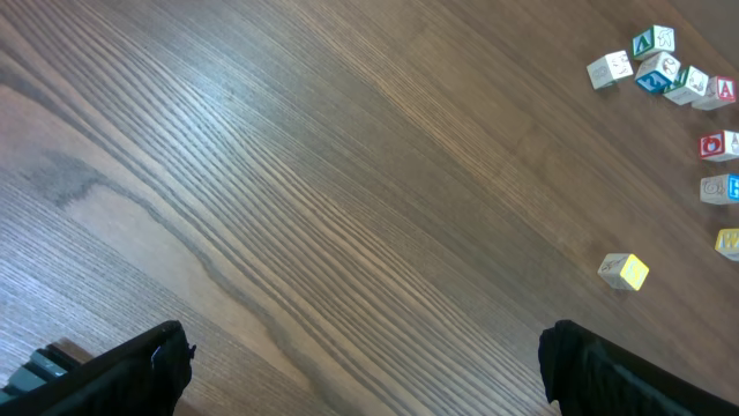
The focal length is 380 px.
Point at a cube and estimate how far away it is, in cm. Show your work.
Location: (625, 272)
Endpoints: (614, 288), (631, 255)
Size in pixels = √((631 - 614)² + (288 - 255)²) = 37 px
Real size ≈ 4.2 cm
Depth = focal length · real size / size in pixels = 380 · 4.2 / 37 = 43.1 cm
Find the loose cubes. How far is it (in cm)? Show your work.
Location: (658, 71)
Endpoints: (645, 59), (671, 85)
Size in pixels = √((671 - 645)² + (85 - 59)²) = 37 px
Real size ≈ 4.3 cm
Depth = focal length · real size / size in pixels = 380 · 4.3 / 37 = 44.2 cm
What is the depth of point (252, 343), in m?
0.330
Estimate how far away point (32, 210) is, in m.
0.303
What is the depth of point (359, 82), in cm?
38.4
